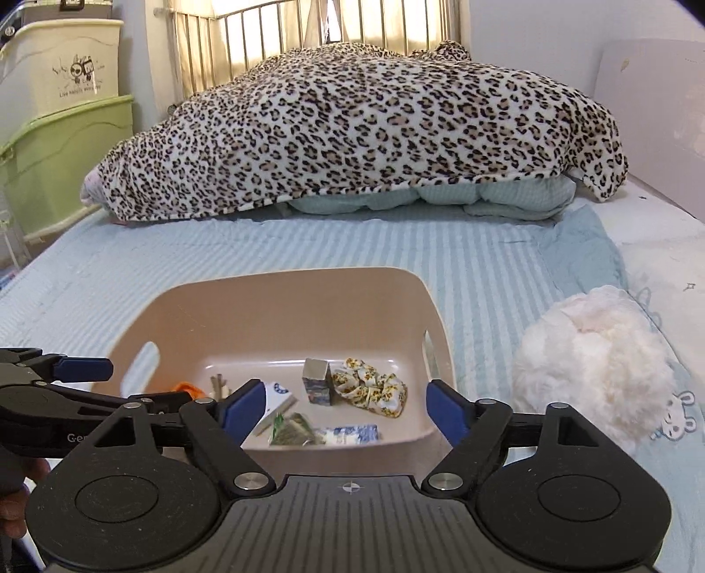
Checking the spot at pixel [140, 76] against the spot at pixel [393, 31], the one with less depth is the spot at pixel [140, 76].
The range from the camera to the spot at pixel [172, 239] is 70.3 cm.
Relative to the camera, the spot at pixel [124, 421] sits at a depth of 7.4 cm.
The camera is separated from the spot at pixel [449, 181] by 61.8 cm.
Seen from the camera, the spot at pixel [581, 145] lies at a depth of 53.1 cm.
